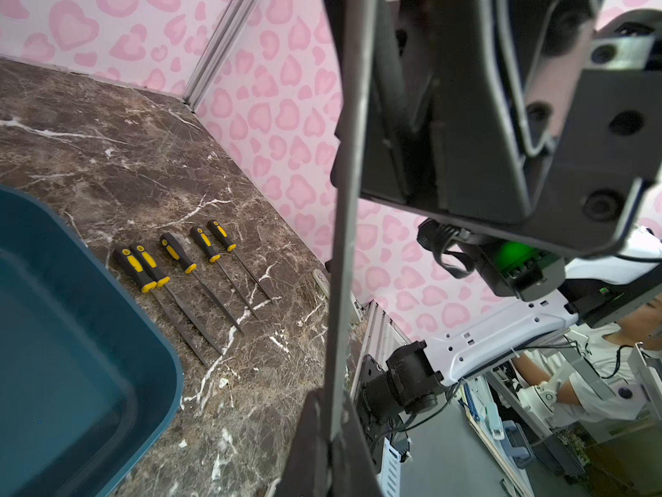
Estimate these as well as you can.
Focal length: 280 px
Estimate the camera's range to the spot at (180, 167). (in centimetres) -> The camera is 53.2 centimeters from the spot at (180, 167).
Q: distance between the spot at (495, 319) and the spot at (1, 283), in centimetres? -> Just about 56.3 centimeters.
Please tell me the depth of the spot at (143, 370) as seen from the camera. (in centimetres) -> The depth is 26.8 centimeters.
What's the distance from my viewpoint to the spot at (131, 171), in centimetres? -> The depth is 43.8 centimeters.
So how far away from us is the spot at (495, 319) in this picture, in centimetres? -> Close to 41.0 centimeters.
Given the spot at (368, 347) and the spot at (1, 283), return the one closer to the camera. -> It's the spot at (1, 283).
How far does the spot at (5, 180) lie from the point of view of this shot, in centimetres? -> It's 29.8 centimeters away.
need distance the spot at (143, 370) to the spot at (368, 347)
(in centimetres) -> It's about 45.6 centimeters.
